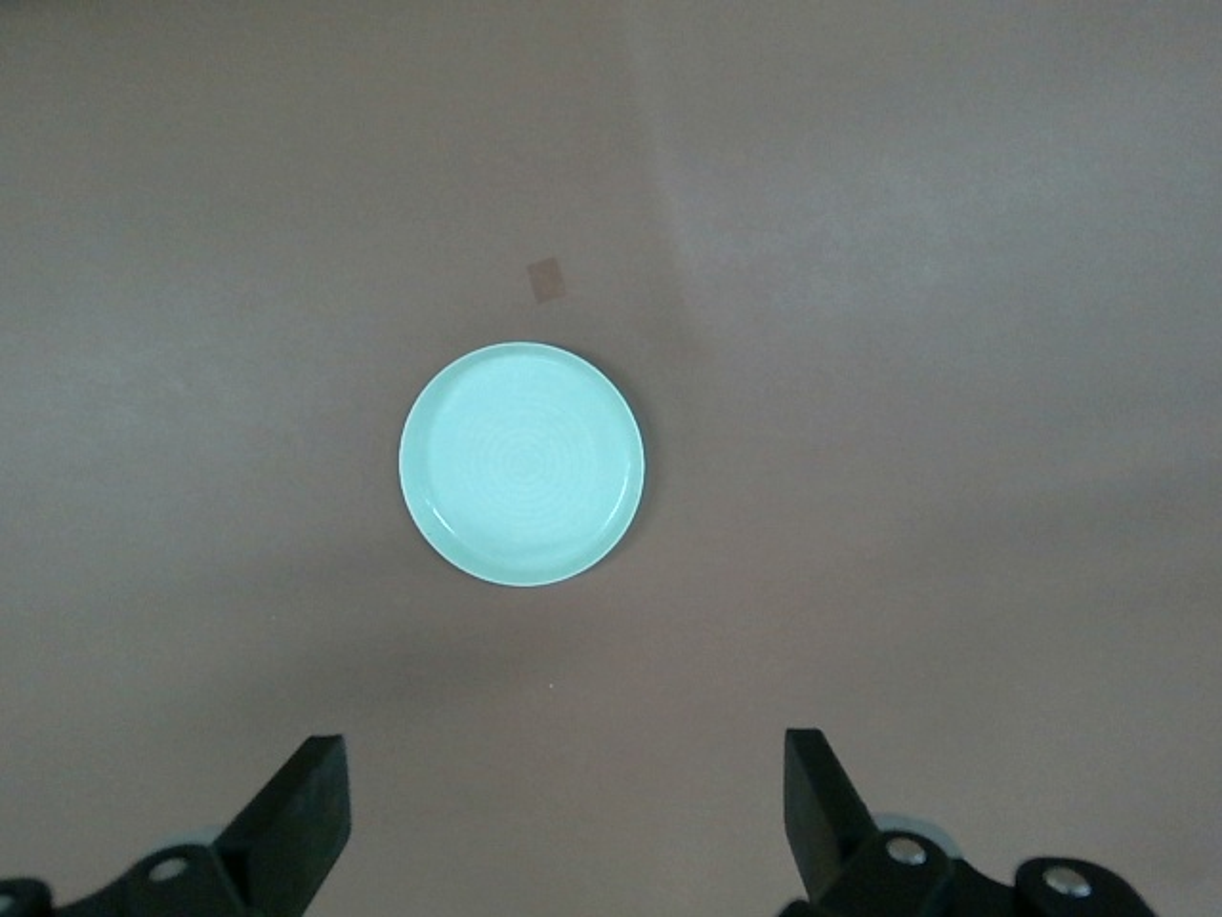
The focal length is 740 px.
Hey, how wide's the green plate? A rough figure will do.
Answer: 7 in.
